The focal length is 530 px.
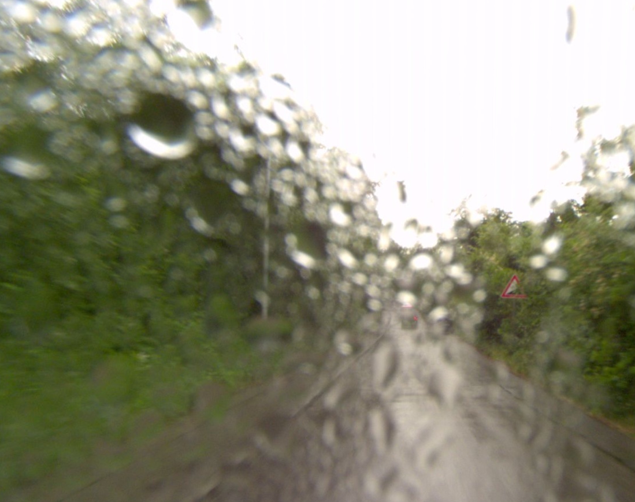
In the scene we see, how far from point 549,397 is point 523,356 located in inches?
141

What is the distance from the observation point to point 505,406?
29.4 feet

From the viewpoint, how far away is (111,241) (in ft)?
30.5

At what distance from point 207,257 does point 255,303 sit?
9.65 ft

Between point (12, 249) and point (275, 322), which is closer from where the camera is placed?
point (12, 249)

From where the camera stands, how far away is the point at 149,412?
7.04 meters

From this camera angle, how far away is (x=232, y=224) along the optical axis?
1371cm

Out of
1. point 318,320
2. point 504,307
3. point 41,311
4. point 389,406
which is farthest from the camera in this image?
point 318,320

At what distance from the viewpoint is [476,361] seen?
685 inches

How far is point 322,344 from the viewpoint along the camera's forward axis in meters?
21.2

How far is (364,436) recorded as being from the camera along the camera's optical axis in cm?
708

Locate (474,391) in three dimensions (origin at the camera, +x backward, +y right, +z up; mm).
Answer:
(-10862, 3477, -3069)

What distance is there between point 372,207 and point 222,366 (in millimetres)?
65836

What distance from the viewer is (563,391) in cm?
929

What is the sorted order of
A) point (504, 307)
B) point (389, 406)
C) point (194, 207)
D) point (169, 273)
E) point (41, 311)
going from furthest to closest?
point (504, 307) > point (194, 207) > point (169, 273) > point (389, 406) > point (41, 311)

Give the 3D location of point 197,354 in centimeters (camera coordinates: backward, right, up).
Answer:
(-974, -208, -191)

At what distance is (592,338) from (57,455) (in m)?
7.12

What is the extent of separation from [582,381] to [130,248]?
805 cm

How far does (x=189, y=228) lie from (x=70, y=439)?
7951 millimetres

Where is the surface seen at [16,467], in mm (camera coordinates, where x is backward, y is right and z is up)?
(-4639, -2472, -1835)

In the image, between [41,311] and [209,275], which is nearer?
[41,311]

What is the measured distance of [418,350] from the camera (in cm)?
2304

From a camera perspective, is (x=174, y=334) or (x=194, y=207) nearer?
(x=174, y=334)
